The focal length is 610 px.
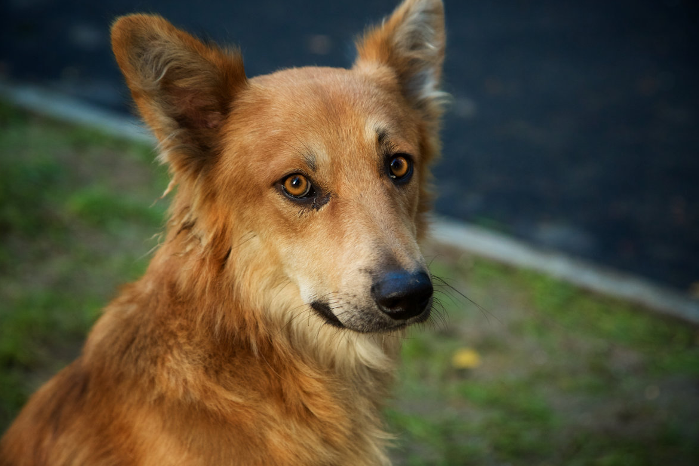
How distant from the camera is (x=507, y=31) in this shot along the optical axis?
29.1ft

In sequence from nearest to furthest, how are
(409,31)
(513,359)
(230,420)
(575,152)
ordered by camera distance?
(230,420) < (409,31) < (513,359) < (575,152)

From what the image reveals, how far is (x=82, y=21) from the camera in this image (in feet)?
26.9

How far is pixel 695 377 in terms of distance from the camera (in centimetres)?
440

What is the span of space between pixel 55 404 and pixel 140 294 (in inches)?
21.8

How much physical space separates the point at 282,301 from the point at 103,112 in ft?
15.6

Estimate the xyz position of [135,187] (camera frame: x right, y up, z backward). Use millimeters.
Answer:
(-1982, 417, -5609)

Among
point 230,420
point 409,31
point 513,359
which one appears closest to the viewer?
point 230,420

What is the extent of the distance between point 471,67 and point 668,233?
343 cm

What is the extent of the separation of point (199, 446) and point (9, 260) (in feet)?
10.4

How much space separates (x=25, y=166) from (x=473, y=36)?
6097 mm

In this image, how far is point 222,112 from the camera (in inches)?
103

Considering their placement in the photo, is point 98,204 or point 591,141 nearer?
point 98,204

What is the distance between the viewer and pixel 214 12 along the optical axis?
338 inches

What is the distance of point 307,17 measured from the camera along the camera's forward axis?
8843 mm

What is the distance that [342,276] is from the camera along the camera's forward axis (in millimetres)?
2363

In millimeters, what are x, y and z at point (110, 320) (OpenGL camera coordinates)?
(-1032, -378, -2621)

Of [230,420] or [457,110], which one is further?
[457,110]

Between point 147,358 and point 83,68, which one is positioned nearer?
point 147,358

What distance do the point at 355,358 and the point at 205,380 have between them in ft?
2.26

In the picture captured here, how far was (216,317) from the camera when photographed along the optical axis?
98.0 inches

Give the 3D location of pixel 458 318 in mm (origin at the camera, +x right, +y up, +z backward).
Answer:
(862, -678, -4799)

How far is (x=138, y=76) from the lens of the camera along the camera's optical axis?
2274 millimetres
